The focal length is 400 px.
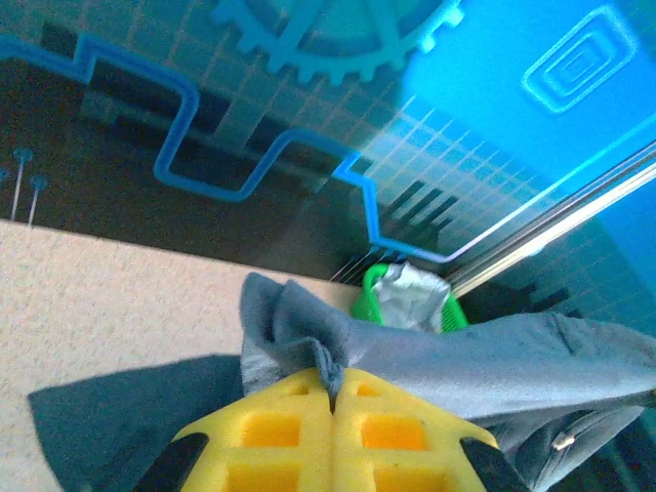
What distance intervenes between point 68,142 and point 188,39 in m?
0.187

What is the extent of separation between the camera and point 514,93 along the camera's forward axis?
50.4cm

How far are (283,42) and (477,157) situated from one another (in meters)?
0.338

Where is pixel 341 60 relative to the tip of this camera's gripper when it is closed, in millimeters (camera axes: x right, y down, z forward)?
(14, -233, 334)

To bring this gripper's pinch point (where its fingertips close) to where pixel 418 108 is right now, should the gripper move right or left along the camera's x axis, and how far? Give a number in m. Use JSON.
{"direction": "right", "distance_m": 0.112}

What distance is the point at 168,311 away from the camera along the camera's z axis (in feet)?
1.879

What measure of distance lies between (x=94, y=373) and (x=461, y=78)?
0.563 metres

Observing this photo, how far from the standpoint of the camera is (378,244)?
2.421 ft

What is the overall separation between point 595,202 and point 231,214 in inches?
24.42

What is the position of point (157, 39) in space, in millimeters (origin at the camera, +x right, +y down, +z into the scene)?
(-161, -194, 372)

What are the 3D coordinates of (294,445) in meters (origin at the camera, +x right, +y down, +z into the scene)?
(-0.006, 0.035, 0.070)

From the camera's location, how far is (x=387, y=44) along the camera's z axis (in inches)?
16.61

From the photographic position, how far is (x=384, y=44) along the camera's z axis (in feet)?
1.382

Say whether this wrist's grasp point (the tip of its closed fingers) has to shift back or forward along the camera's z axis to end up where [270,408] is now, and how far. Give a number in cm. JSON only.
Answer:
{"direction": "back", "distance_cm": 2.2}

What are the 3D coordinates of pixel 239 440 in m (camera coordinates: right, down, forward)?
(-0.015, 0.032, 0.066)

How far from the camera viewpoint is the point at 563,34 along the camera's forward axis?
0.447m

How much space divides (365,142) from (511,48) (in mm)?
200

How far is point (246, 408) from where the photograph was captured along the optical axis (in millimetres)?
71

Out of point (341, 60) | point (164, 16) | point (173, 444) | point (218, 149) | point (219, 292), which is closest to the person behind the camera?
point (173, 444)

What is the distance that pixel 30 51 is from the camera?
359mm

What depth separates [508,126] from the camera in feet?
1.804

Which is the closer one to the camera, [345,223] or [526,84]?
[526,84]

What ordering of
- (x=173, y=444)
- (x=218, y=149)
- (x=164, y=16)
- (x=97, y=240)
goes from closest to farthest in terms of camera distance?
(x=173, y=444)
(x=164, y=16)
(x=218, y=149)
(x=97, y=240)

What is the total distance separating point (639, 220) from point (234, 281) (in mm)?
681

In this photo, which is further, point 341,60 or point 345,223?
point 345,223

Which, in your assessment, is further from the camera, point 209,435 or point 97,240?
point 97,240

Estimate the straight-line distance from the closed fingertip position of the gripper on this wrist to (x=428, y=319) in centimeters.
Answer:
80.4
